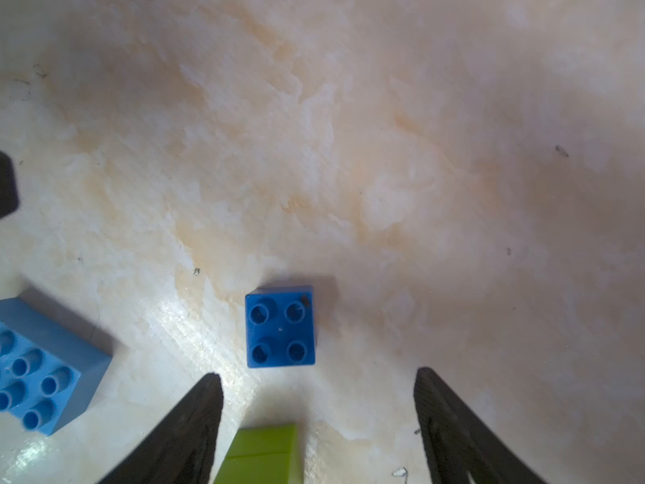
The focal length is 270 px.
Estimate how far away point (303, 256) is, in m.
0.147
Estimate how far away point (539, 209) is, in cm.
14.5
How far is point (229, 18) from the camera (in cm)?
15.5
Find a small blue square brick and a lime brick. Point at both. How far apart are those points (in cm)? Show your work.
Small blue square brick: pixel (280, 327), depth ≈ 12.5 cm
Lime brick: pixel (263, 451), depth ≈ 12.3 cm
Difference in the image plane ≈ 5.3 cm
Depth difference = 12.5 − 12.3 = 0.2 cm
Straight-line distance = √(difference in the image plane² + depth difference²) = √(5.3² + 0.2²) = 5.3 cm
